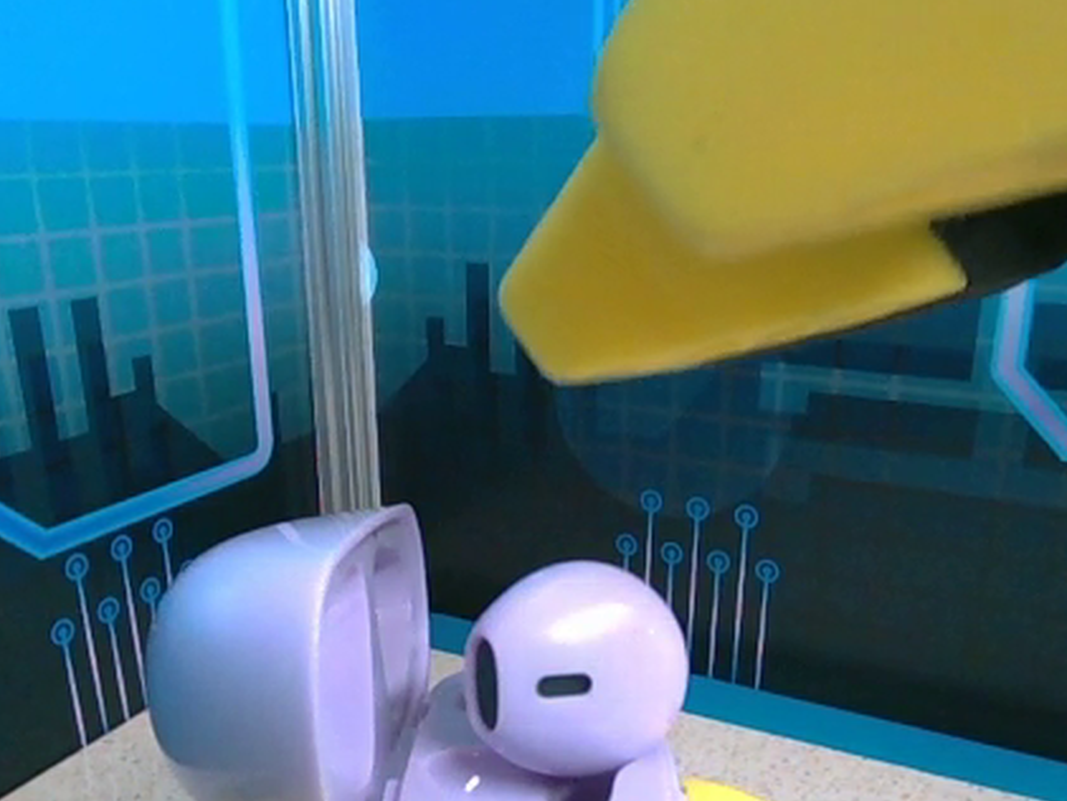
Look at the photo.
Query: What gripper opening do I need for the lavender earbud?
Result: 1.5 centimetres.
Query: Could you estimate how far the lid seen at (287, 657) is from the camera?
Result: 5.7 centimetres.
